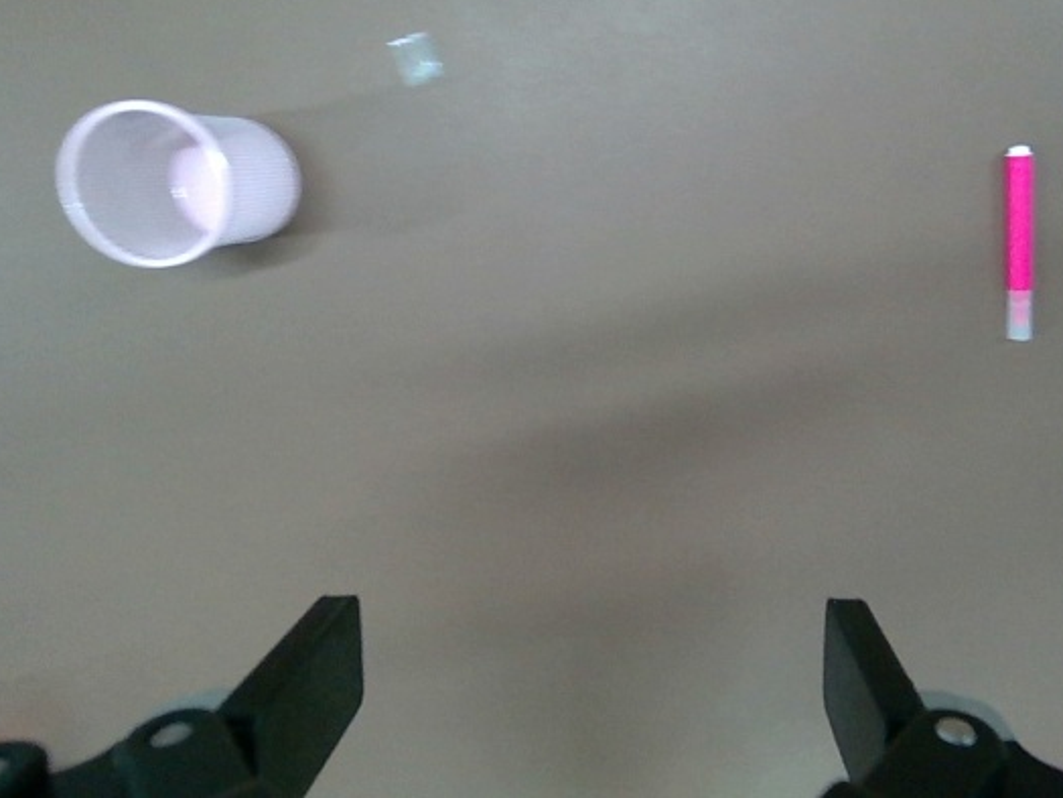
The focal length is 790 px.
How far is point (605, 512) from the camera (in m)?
0.57
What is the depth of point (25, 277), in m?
0.52
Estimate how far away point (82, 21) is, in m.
0.48
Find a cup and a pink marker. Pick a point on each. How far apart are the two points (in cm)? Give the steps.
Cup: pixel (163, 183), depth ≈ 48.0 cm
Pink marker: pixel (1019, 167), depth ≈ 50.5 cm
Difference across the image ≈ 53.9 cm
Depth difference = 50.5 - 48.0 = 2.5 cm
Total distance = √(difference across the image² + depth difference²) = √(53.9² + 2.5²) = 54.0 cm
